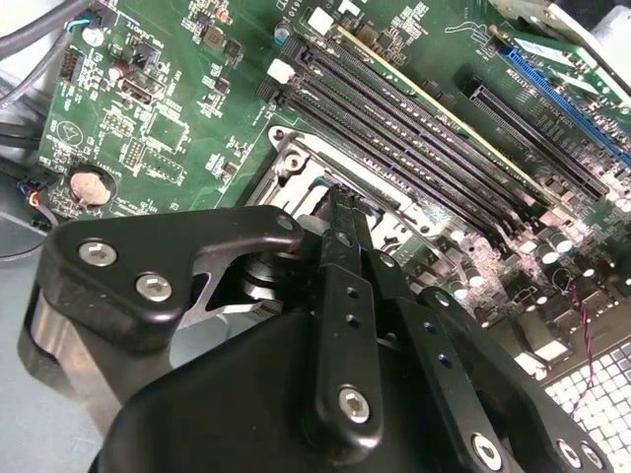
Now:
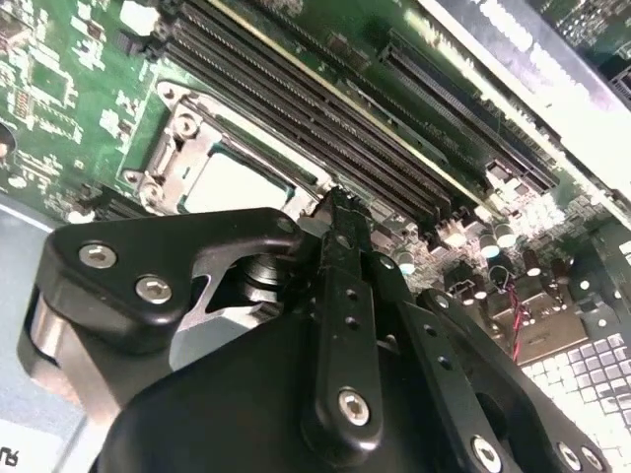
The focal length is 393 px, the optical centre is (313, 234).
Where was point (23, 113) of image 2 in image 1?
[132, 162]
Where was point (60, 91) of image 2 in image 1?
[175, 139]
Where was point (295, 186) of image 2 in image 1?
[383, 212]
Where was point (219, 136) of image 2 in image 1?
[322, 171]
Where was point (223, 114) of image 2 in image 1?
[324, 151]
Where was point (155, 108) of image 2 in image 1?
[262, 150]
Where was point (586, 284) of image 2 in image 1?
[629, 281]
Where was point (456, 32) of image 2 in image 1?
[608, 57]
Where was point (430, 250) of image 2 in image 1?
[504, 259]
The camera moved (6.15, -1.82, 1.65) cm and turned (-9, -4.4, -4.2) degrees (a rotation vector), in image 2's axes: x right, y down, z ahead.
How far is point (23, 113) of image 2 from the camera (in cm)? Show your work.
Same point in image 1: (132, 162)
Lens distortion: small
Corrected for the turn = (132, 162) rotated by (9, 4.4, 4.2) degrees = (168, 87)
Shift in x = 168 - 23 = 145 px
Pixels from centre = 168 - 313 = -145 px
Depth = (focal length * move right - pixels from centre * move ahead) / shift = (393 * 6.15 - (-145) * 1.65) / 145 = (2416.95 - (-239.25)) / 145 = 2656.2 / 145 = 18.3 cm
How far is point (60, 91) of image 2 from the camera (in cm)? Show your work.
Same point in image 1: (175, 139)
Lens distortion: small
Corrected for the turn = (175, 139) rotated by (9, 4.4, 4.2) degrees = (211, 64)
Shift in x = 211 - 60 = 151 px
Pixels from centre = 211 - 313 = -102 px
Depth = (focal length * move right - pixels from centre * move ahead) / shift = (393 * 6.15 - (-102) * 1.65) / 151 = (2416.95 - (-168.3)) / 151 = 2585.25 / 151 = 17.1 cm
